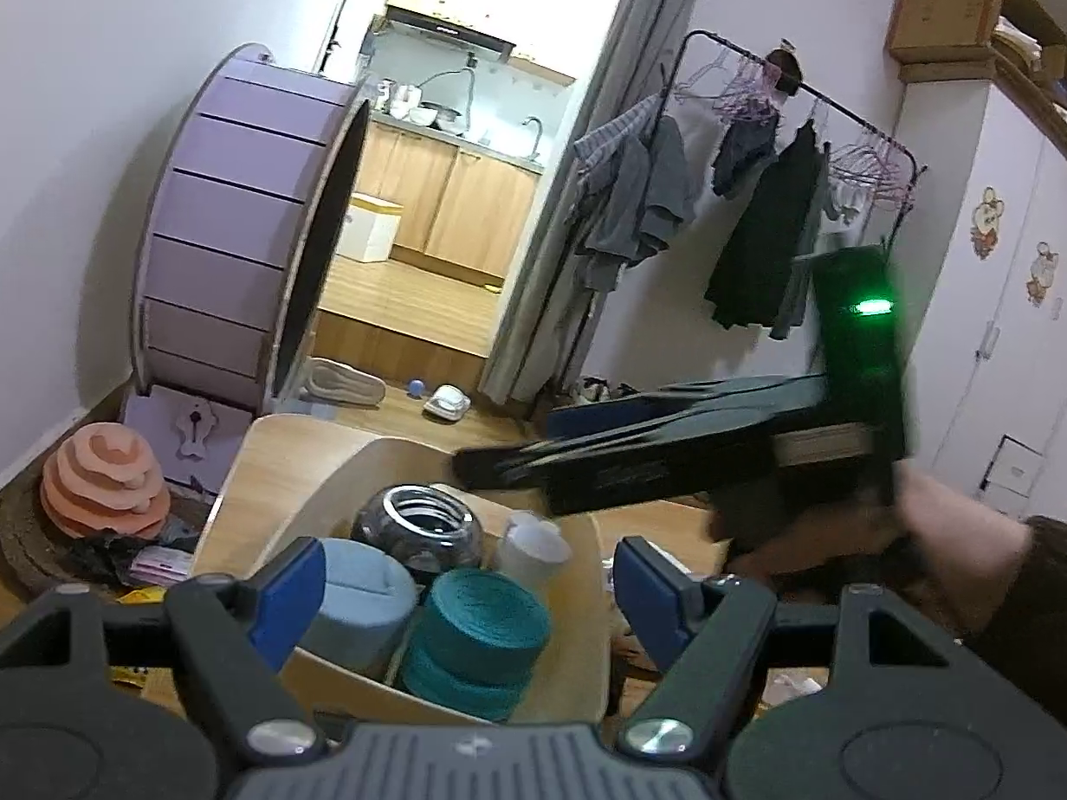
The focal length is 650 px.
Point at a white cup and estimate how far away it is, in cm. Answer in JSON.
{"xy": [533, 546], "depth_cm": 29.8}
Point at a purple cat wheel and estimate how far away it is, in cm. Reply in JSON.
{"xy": [245, 233], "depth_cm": 98.9}
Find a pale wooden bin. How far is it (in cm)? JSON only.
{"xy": [578, 674], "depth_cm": 24.6}
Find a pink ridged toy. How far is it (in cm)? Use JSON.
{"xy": [106, 484], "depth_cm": 88.1}
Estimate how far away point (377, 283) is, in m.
2.859
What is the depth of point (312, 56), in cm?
214.8
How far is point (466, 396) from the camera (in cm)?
226.3
